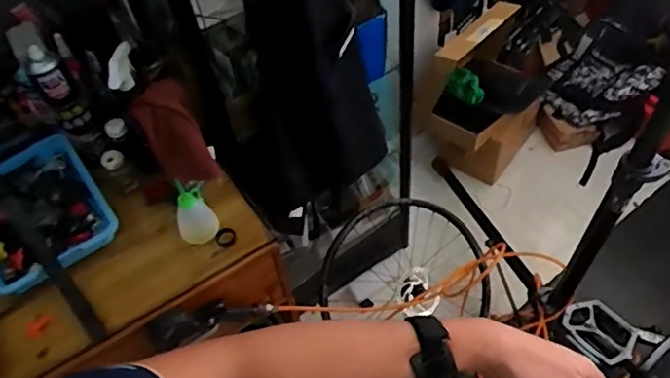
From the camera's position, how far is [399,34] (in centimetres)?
129.2

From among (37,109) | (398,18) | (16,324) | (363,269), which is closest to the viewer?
(16,324)

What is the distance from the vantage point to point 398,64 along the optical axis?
1355mm

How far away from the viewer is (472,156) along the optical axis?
2.006 m

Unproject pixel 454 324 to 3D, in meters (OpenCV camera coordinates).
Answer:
(0.101, 0.115, 0.459)

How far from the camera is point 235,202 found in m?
1.003

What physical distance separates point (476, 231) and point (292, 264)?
3.230ft

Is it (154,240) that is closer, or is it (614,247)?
(154,240)

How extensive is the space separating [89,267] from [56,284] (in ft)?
0.197

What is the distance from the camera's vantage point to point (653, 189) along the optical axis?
2.076 meters

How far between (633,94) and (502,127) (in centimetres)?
58.2

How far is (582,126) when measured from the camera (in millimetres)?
2155

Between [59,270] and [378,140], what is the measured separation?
740 millimetres

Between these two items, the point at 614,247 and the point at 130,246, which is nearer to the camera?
the point at 130,246

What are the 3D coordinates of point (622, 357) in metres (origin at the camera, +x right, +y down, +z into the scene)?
(0.387, 0.226, 0.730)

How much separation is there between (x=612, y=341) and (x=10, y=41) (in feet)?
3.786

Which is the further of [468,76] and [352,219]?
[468,76]

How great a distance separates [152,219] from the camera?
991mm

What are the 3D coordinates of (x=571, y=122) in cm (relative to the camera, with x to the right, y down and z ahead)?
(93.9, -26.5, 215.8)

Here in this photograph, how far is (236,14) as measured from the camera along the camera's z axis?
3.167ft

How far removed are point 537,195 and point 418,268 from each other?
3.031 feet

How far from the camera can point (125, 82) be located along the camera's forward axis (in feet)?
3.136

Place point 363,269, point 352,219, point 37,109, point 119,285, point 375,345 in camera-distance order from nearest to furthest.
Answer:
point 375,345 < point 119,285 < point 37,109 < point 352,219 < point 363,269
